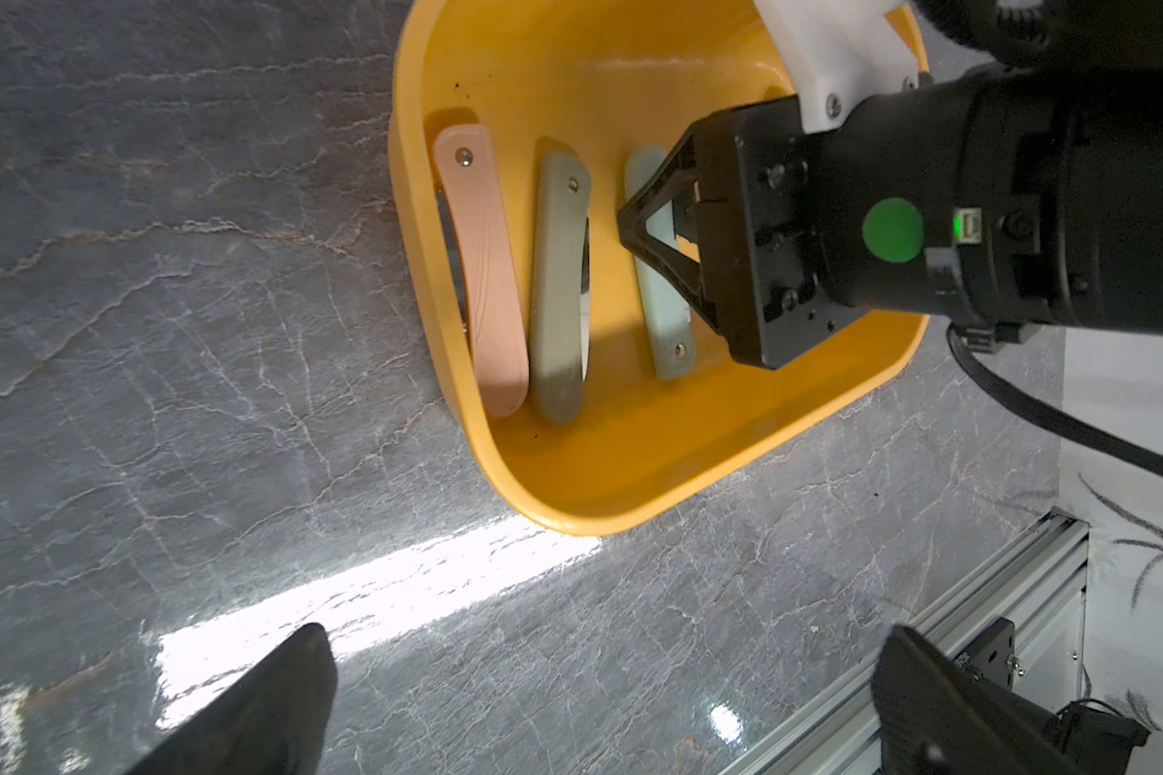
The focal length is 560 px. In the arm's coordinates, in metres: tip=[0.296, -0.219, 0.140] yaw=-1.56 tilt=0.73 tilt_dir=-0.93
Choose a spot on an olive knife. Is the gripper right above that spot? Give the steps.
Olive knife: at (556, 275)
Going straight down, the gripper lands at: (383, 472)
Gap right in the image ≈ 0.064 m
Gap up in the image ≈ 0.066 m
Image right, in the arm's axes = (cos(yaw), sin(yaw)) = (cos(-1.56), sin(-1.56)) = (0.011, -1.000)
Image up, in the arm's axes = (-sin(yaw), cos(yaw)) = (1.000, 0.011)
Move = gap right × image right + gap up × image up = 0.064 × (0.011, -1.000) + 0.066 × (1.000, 0.011) = (0.067, -0.063) m
Goal = tip + move = (0.296, -0.219) + (0.067, -0.063) = (0.363, -0.282) m
Distance to move = √(0.067² + (-0.063)²) = 0.092 m
Lined up (within 0.02 m)? 0.092 ≥ 0.02, so no
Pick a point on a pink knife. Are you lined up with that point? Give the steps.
Pink knife: at (484, 267)
Going straight down, the gripper lands at: (383, 472)
Gap right in the image ≈ 0.033 m
Gap up in the image ≈ 0.069 m
Image right, in the arm's axes = (cos(yaw), sin(yaw)) = (cos(-1.56), sin(-1.56)) = (0.011, -1.000)
Image up, in the arm's axes = (-sin(yaw), cos(yaw)) = (1.000, 0.011)
Move = gap right × image right + gap up × image up = 0.033 × (0.011, -1.000) + 0.069 × (1.000, 0.011) = (0.069, -0.032) m
Goal = tip + move = (0.296, -0.219) + (0.069, -0.032) = (0.365, -0.251) m
Distance to move = √(0.069² + (-0.032)²) = 0.076 m
Lined up (within 0.02 m)? 0.076 ≥ 0.02, so no
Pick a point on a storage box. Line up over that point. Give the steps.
Storage box: at (565, 17)
Going straight down, the gripper lands at: (383, 472)
Gap right in the image ≈ 0.056 m
Gap up in the image ≈ 0.148 m
Image right, in the arm's axes = (cos(yaw), sin(yaw)) = (cos(-1.56), sin(-1.56)) = (0.011, -1.000)
Image up, in the arm's axes = (-sin(yaw), cos(yaw)) = (1.000, 0.011)
Move = gap right × image right + gap up × image up = 0.056 × (0.011, -1.000) + 0.148 × (1.000, 0.011) = (0.149, -0.054) m
Goal = tip + move = (0.296, -0.219) + (0.149, -0.054) = (0.445, -0.273) m
Distance to move = √(0.149² + (-0.054)²) = 0.158 m
Lined up already (within 0.02 m)? 0.158 ≥ 0.02, so no
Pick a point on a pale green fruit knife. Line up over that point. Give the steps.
Pale green fruit knife: at (668, 335)
Going straight down, the gripper lands at: (383, 472)
Gap right in the image ≈ 0.123 m
Gap up in the image ≈ 0.042 m
Image right, in the arm's axes = (cos(yaw), sin(yaw)) = (cos(-1.56), sin(-1.56)) = (0.011, -1.000)
Image up, in the arm's axes = (-sin(yaw), cos(yaw)) = (1.000, 0.011)
Move = gap right × image right + gap up × image up = 0.123 × (0.011, -1.000) + 0.042 × (1.000, 0.011) = (0.043, -0.123) m
Goal = tip + move = (0.296, -0.219) + (0.043, -0.123) = (0.339, -0.342) m
Distance to move = √(0.043² + (-0.123)²) = 0.130 m
Lined up already (within 0.02 m)? 0.130 ≥ 0.02, so no
